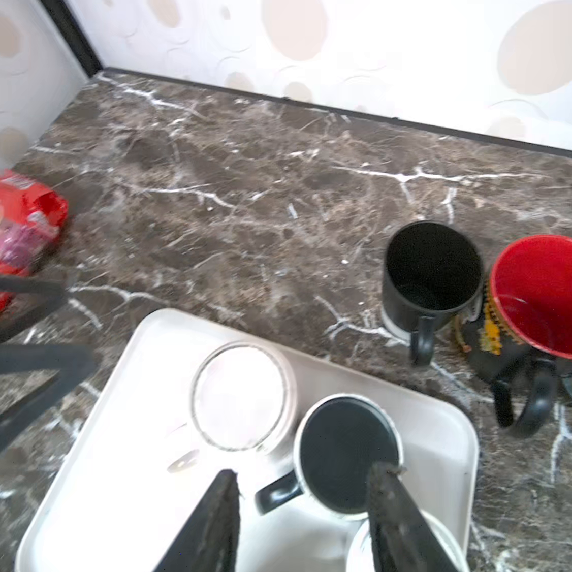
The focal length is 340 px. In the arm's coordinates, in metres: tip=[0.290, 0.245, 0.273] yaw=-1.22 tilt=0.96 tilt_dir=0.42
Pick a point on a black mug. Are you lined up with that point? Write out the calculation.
Black mug: at (347, 455)
Spot straight below the gripper: (325, 482)
Offset right in the picture: about 0.017 m
Offset up in the picture: about 0.016 m
Picture right, in the arm's axes = (cos(yaw), sin(yaw)) = (cos(-1.22), sin(-1.22)) = (0.344, -0.939)
Picture up, in the arm's axes = (-sin(yaw), cos(yaw)) = (0.939, 0.344)
Move = offset right * picture right + offset up * picture up = 0.017 * (0.344, -0.939) + 0.016 * (0.939, 0.344) = (0.021, -0.010) m
New position = tip + move = (0.290, 0.245) + (0.021, -0.010) = (0.311, 0.235) m
Distance to move = sqrt(0.021^2 + (-0.010)^2) = 0.023 m
Lined up (within 0.02 m)? 0.023 >= 0.02, so no
